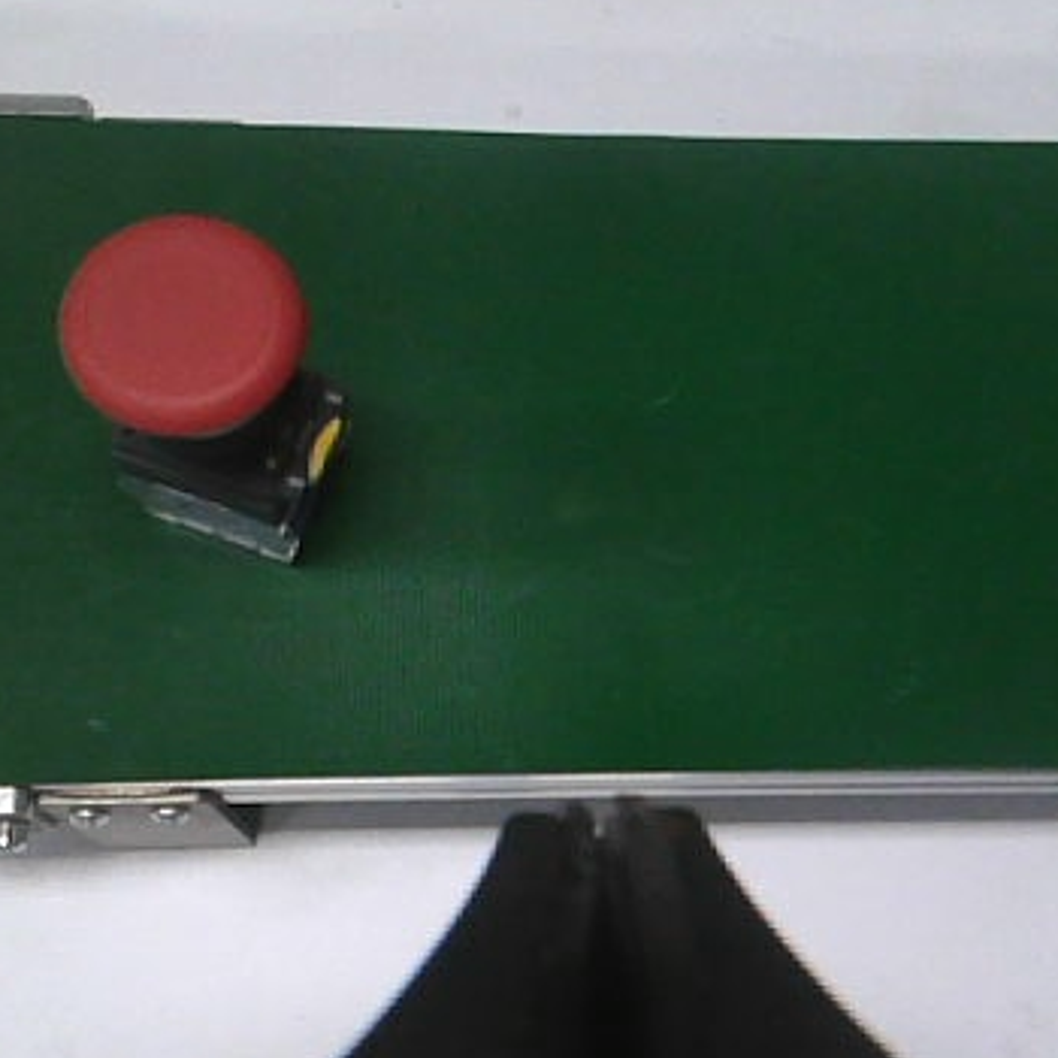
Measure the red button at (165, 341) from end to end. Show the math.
True size ≈ 3.8 cm
Edges: (99, 408), (264, 243)
Apparent size = sqrt((264 - 99)^2 + (408 - 243)^2) = 233 px
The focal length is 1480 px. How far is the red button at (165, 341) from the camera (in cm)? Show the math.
Depth = focal length * true size / apparent size = 1480 * 3.8 / 233 = 24.1 cm
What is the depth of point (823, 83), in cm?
42.2
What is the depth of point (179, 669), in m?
0.293
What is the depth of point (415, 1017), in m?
0.086
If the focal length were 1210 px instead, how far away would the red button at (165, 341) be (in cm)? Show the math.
Depth = focal length * true size / apparent size = 1210 * 3.8 / 233 = 19.7 cm
